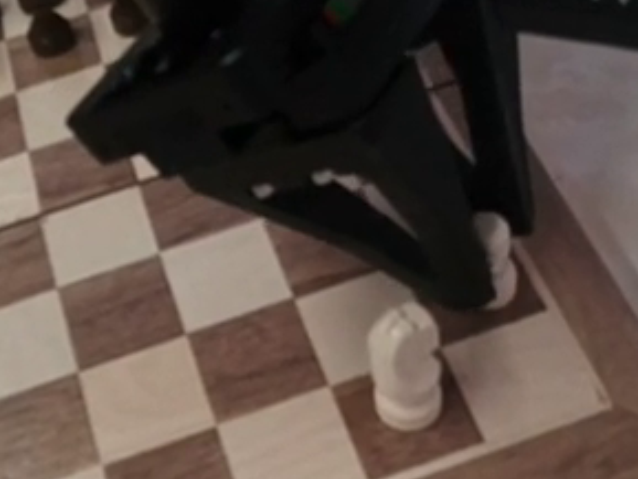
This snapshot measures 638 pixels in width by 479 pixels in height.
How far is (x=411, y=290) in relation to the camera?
0.988 ft

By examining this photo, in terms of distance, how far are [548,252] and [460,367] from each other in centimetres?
4.4

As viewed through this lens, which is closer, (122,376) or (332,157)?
(332,157)

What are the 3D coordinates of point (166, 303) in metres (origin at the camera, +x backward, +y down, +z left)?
(-0.308, 0.017, 0.042)

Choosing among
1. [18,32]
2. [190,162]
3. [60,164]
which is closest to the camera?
[190,162]

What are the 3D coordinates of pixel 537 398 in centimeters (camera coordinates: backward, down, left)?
(-27.7, 4.0, -5.5)

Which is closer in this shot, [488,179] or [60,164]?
[488,179]

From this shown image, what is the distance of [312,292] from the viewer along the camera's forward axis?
0.999 feet

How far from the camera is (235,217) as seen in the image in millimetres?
325

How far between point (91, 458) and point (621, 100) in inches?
8.28

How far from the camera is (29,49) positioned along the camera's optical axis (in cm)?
38.3

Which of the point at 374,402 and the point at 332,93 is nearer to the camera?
the point at 332,93

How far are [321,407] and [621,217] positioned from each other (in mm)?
120

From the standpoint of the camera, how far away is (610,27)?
19.3cm

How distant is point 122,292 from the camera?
0.312m

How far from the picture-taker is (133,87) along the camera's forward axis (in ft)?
0.773

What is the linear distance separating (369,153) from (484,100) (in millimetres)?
54

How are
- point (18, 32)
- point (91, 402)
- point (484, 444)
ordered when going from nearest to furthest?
point (484, 444) < point (91, 402) < point (18, 32)

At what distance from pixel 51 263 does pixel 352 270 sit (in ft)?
0.287

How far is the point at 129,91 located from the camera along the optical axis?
234mm

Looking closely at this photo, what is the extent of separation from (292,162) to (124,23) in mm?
164

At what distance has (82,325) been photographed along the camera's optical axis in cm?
30.7

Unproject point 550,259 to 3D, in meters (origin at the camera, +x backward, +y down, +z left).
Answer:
(-0.302, 0.005, -0.063)
